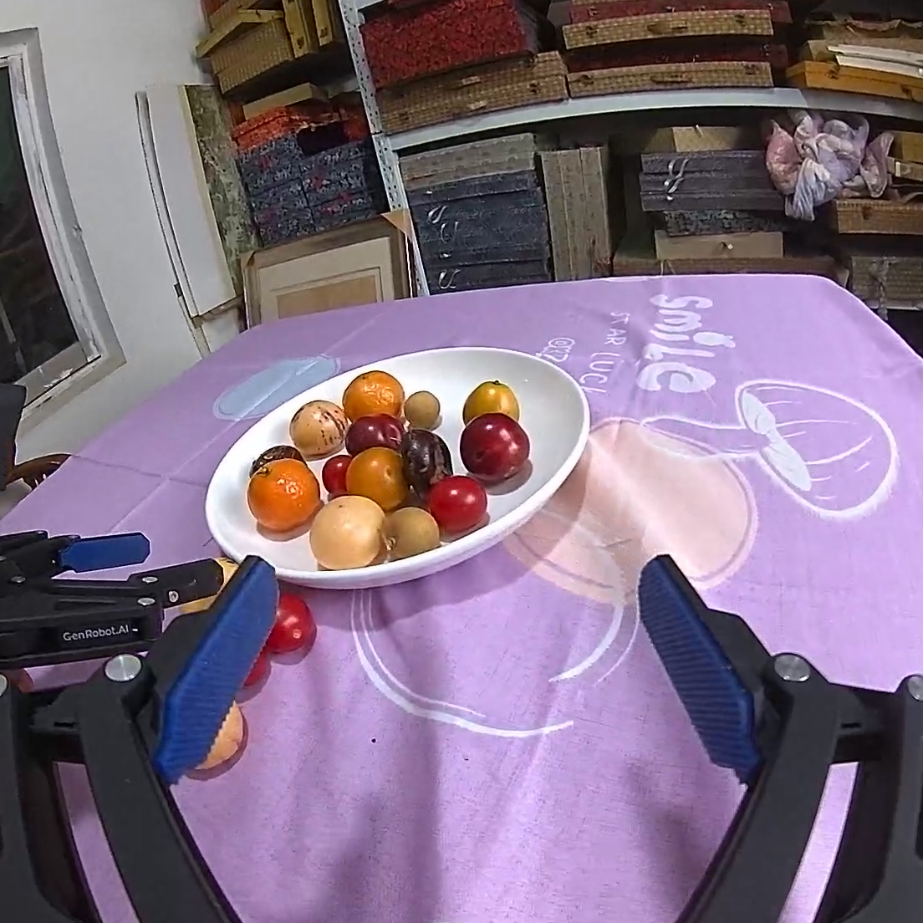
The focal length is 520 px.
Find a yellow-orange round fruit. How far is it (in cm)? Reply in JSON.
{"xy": [376, 473], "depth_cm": 28.9}
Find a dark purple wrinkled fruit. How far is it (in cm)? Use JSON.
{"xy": [427, 461], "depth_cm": 28.1}
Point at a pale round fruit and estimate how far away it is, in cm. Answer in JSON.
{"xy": [348, 526], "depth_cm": 25.6}
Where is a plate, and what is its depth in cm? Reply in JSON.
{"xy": [553, 405], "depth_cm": 34.2}
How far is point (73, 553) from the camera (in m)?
0.218
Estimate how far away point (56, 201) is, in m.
1.064
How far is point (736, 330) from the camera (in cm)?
44.6
